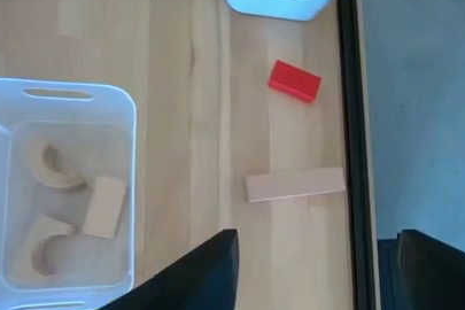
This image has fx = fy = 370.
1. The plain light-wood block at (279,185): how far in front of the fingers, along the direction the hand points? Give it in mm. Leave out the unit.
323
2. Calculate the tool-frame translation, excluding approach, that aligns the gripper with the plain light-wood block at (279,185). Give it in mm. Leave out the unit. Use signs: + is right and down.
(-9, 98)
